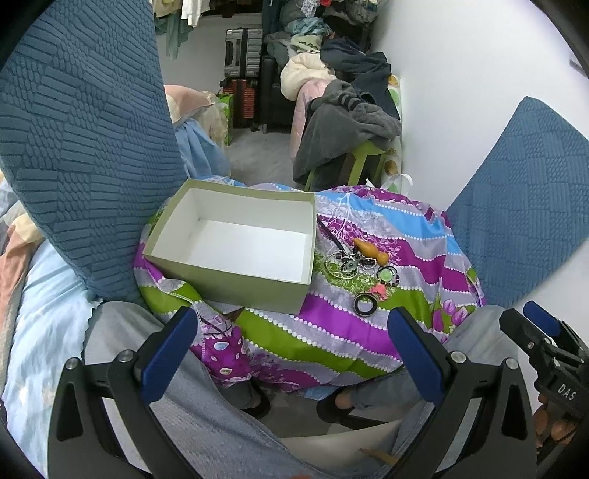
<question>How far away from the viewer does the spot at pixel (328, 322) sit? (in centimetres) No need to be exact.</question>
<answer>35 centimetres</answer>
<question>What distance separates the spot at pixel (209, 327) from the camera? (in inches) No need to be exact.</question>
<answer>10 inches</answer>
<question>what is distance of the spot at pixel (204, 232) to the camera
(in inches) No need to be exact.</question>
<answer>17 inches</answer>
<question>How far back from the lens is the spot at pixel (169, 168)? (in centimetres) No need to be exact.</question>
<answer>40 centimetres</answer>
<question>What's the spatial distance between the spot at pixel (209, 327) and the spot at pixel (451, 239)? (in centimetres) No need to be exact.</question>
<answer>61 centimetres</answer>
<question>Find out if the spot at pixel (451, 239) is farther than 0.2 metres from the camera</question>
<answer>yes</answer>
